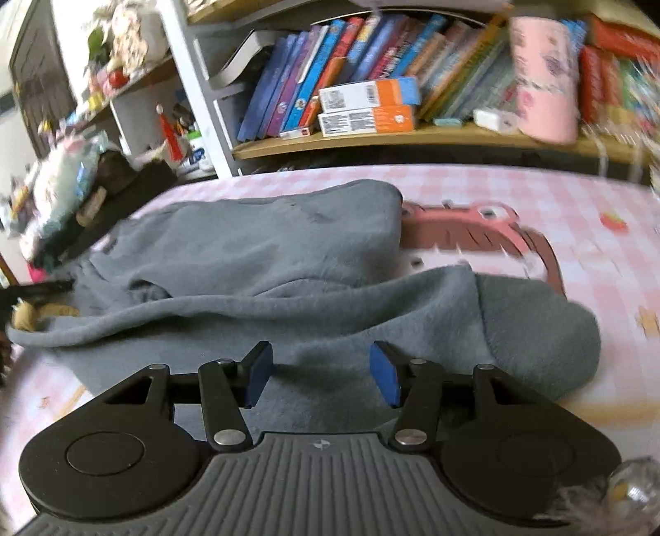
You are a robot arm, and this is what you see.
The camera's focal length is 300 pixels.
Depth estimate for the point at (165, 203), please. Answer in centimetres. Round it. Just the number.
54

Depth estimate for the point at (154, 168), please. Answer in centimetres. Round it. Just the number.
62

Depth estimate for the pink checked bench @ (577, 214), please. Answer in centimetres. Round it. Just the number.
22

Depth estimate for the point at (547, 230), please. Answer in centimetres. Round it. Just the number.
21

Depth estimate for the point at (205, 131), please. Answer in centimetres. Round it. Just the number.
49

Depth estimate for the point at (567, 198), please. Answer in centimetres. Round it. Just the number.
24

